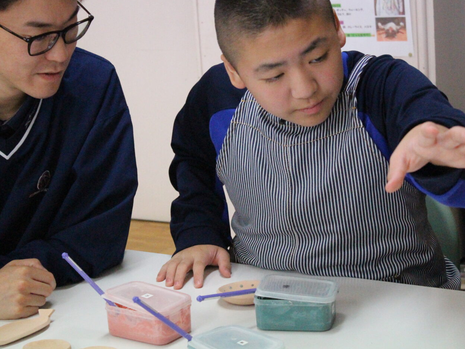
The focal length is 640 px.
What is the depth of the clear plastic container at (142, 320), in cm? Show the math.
Edge pixels: (104, 305), (190, 323)
Real span across the view ≈ 14.1 cm
Span in pixels = √((190 − 104)² + (323 − 305)²) = 88 px
Distance = focal length × real span / span in pixels = 640 × 14.1 / 88 = 102.5 cm
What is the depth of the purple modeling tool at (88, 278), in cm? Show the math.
Edge pixels: (62, 253), (114, 306)
Real span across the view ≈ 13.4 cm
Span in pixels = √((114 − 62)² + (306 − 253)²) = 74 px
Distance = focal length × real span / span in pixels = 640 × 13.4 / 74 = 115.9 cm
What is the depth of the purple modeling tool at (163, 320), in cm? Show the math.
Edge pixels: (133, 297), (191, 339)
Real span across the view ≈ 11.2 cm
Span in pixels = √((191 − 133)² + (339 − 297)²) = 72 px
Distance = focal length × real span / span in pixels = 640 × 11.2 / 72 = 99.6 cm
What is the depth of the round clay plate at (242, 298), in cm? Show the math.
Edge pixels: (219, 287), (257, 286)
Real span across the view ≈ 6.7 cm
Span in pixels = √((257 − 219)² + (287 − 286)²) = 38 px
Distance = focal length × real span / span in pixels = 640 × 6.7 / 38 = 112.8 cm
